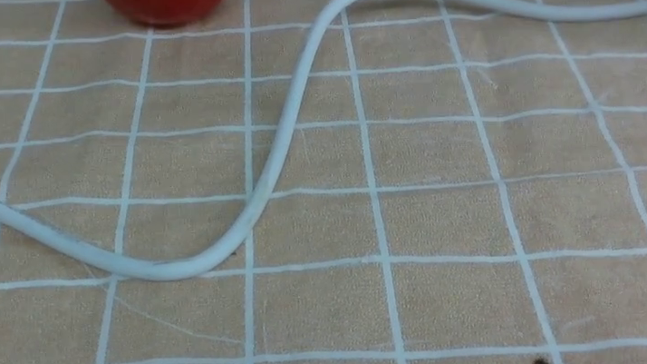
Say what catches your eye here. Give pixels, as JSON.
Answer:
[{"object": "cord", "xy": [274, 153]}]

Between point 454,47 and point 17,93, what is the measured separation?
199 millimetres

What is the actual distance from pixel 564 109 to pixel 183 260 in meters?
0.181

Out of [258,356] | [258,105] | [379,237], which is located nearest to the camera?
[258,356]

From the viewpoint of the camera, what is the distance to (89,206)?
0.295 meters

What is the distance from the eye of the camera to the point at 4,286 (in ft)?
0.863

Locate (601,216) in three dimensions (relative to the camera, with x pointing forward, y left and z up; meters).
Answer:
(0.309, -0.101, -0.013)

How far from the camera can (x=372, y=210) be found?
30.2 centimetres

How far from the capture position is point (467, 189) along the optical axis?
31.6cm

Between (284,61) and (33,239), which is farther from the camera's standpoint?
(284,61)

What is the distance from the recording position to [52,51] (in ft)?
1.214

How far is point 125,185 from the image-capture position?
1.000 feet

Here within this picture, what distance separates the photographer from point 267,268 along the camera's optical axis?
0.277 m

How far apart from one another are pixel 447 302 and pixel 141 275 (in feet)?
0.335

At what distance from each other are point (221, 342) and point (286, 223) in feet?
0.189

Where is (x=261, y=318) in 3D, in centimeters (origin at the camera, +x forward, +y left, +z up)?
(26.1, 2.0, -4.4)

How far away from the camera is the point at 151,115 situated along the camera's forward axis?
0.338m

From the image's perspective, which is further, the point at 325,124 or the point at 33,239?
the point at 325,124
